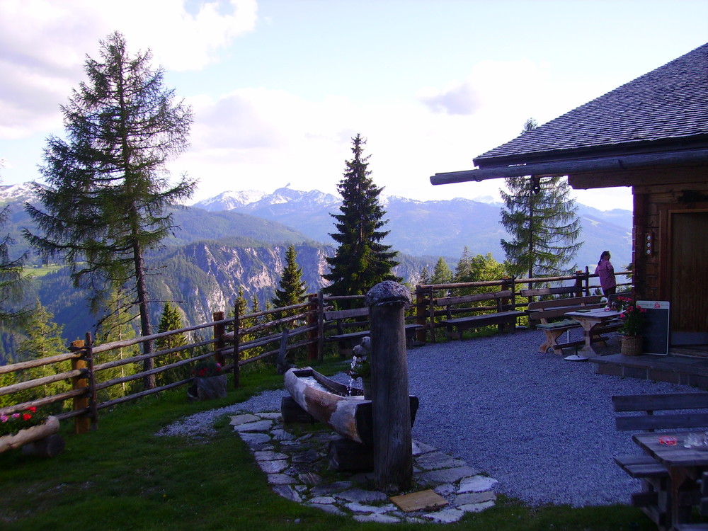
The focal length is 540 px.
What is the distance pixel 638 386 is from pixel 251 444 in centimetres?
540

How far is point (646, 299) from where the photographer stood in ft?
29.3

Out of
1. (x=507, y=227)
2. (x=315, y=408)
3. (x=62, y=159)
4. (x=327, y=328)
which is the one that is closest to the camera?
(x=315, y=408)

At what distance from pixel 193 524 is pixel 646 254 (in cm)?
796

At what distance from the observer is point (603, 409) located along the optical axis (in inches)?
267

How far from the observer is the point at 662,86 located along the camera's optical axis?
10.1 meters

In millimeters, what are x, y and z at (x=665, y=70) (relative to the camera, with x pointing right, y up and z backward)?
(6378, 3989, -11047)

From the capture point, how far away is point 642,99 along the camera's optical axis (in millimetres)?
9875

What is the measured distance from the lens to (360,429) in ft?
16.1

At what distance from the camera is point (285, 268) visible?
1551 inches

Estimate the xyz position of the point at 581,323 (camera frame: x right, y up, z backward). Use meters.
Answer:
(4.10, -1.05, -9.73)

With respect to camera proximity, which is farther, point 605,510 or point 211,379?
point 211,379

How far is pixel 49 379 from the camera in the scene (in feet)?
21.6

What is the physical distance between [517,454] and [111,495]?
153 inches

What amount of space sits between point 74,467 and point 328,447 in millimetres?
2640

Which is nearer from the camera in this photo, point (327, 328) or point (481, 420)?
point (481, 420)

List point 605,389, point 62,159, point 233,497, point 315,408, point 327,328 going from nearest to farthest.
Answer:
point 233,497
point 315,408
point 605,389
point 327,328
point 62,159

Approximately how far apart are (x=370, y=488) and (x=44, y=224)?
618 inches

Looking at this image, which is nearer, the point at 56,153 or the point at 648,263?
the point at 648,263

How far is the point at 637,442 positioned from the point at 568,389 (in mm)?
4287

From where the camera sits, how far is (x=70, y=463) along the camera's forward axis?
5.77 m

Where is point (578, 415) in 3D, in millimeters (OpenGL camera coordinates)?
(2735, -1837, -6594)

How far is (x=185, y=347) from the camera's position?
8.05m
